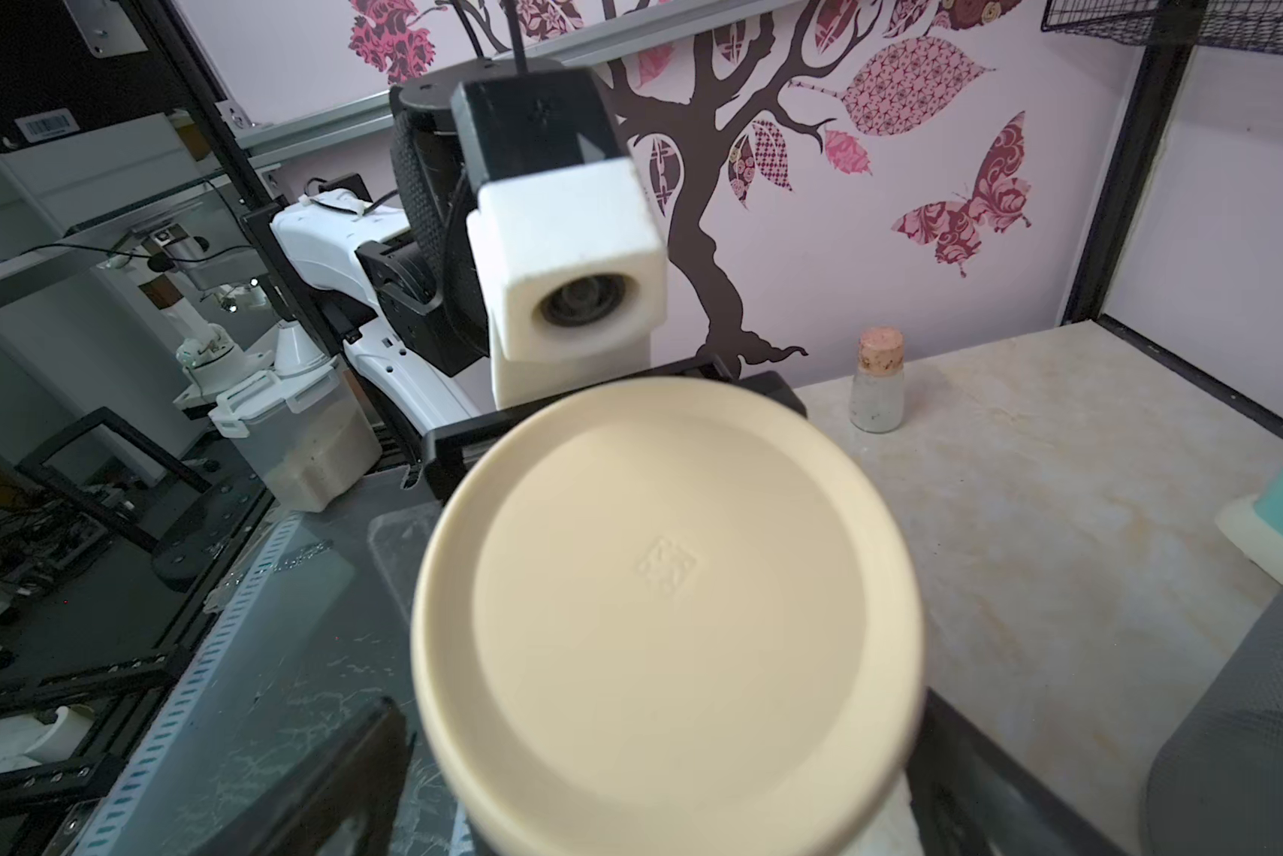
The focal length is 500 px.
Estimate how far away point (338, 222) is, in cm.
34.5
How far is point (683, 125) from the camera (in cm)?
58.9
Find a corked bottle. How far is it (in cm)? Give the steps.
Pixel: (876, 392)
Edge pixels: (877, 327), (877, 432)
Span in the image = 432 - 327 = 105 px
Actual span ≈ 12.2 cm
Depth = focal length × actual span / span in the image = 500 × 12.2 / 105 = 58.1 cm
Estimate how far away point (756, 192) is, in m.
0.64
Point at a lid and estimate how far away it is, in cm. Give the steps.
Pixel: (666, 636)
Edge pixels: (412, 644), (922, 632)
Span in the image = √((922 - 412)² + (644 - 632)²) = 510 px
Actual span ≈ 7.5 cm
Depth = focal length × actual span / span in the image = 500 × 7.5 / 510 = 7.4 cm
